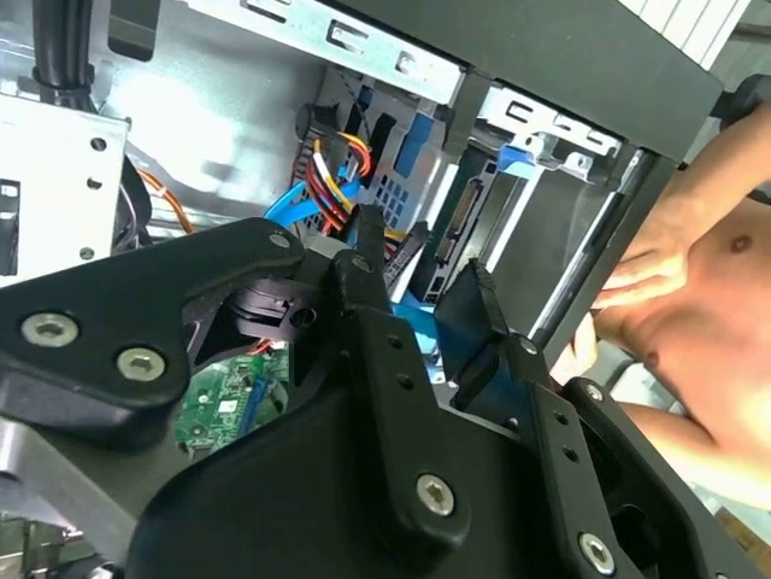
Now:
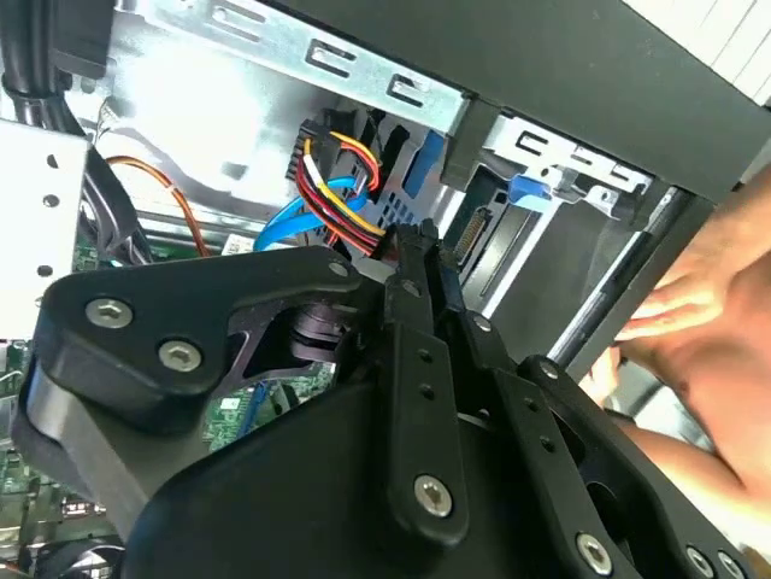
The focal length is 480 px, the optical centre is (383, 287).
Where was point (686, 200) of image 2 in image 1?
[651, 161]
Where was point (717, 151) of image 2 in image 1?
[675, 113]
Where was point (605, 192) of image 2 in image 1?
[581, 158]
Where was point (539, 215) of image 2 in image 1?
[525, 181]
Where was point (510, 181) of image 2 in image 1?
[499, 151]
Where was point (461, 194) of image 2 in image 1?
[455, 168]
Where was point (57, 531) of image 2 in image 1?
[60, 554]
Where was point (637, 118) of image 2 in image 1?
[607, 85]
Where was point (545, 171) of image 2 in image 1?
[529, 140]
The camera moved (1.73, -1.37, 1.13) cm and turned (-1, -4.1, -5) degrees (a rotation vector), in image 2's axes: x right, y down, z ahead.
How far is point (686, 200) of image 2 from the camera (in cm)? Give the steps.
In image 1: (651, 161)
Lens distortion: small
Corrected for the turn = (651, 161) rotated by (1, 4.1, 5) degrees = (710, 173)
Parallax in y = 173 - 200 = -27 px
Pixels from centre = 173 - 287 = -114 px
Depth = (focal length · move down - pixels from centre · move ahead) / parallax = (480 · (-1.37) - (-114) · 1.13) / (-27) = (-657.6 - (-128.82)) / (-27) = -528.78 / (-27) = 19.6 cm
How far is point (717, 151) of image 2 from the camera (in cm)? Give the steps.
In image 1: (675, 113)
Lens distortion: small
Corrected for the turn = (675, 113) rotated by (1, 4.1, 5) degrees = (742, 124)
Parallax in y = 124 - 151 = -27 px
Pixels from centre = 124 - 287 = -163 px
Depth = (focal length · move down - pixels from centre · move ahead) / parallax = (480 · (-1.37) - (-163) · 1.13) / (-27) = (-657.6 - (-184.19)) / (-27) = -473.41 / (-27) = 17.5 cm
